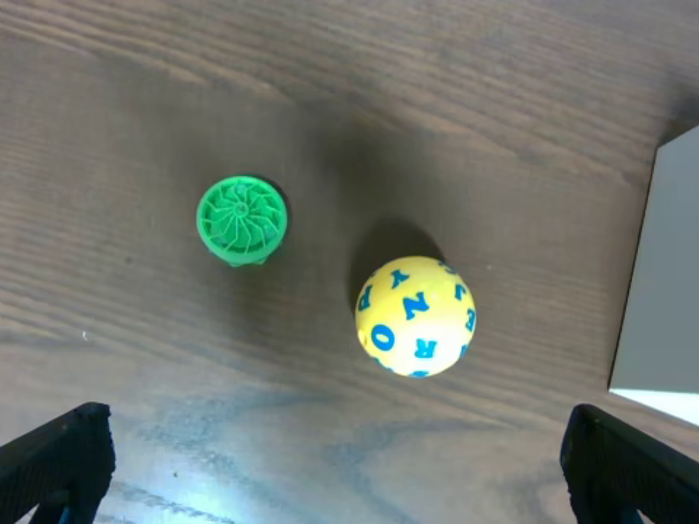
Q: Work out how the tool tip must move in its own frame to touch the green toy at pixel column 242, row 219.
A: 5.1 cm to the left / 2.5 cm down / 18.4 cm forward
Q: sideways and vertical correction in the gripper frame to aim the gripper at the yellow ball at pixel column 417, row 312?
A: 4.3 cm to the right / 5.4 cm down
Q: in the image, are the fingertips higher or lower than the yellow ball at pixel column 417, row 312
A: lower
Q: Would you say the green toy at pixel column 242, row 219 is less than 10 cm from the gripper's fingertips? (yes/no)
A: no
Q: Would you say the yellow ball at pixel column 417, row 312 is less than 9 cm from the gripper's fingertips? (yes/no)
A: no
